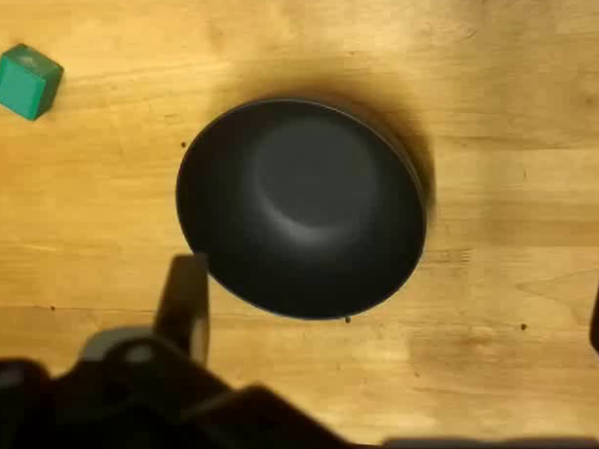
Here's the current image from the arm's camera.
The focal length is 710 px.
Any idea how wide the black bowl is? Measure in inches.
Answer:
6.8 in
